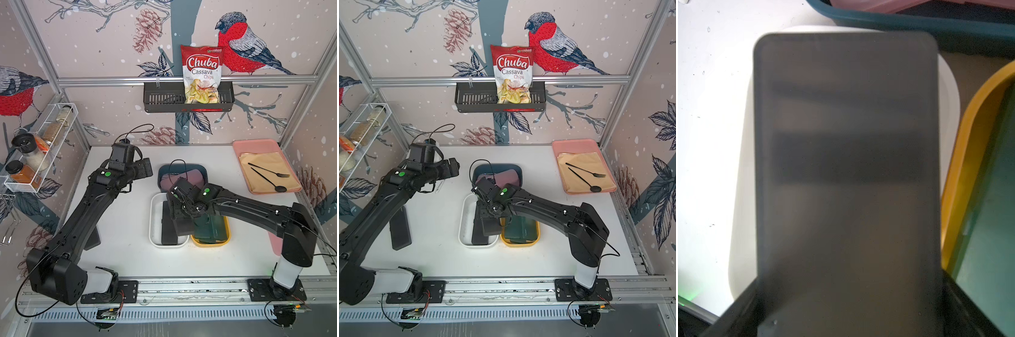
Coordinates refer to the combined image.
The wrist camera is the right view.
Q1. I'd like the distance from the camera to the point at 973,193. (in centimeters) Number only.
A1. 14.2

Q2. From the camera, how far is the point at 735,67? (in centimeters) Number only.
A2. 23.7

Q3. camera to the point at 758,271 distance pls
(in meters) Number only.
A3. 0.078

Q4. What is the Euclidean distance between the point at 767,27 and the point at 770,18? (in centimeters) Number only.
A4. 1.0

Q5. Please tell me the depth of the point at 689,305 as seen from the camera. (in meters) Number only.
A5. 0.297

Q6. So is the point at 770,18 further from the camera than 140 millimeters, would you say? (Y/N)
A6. Y

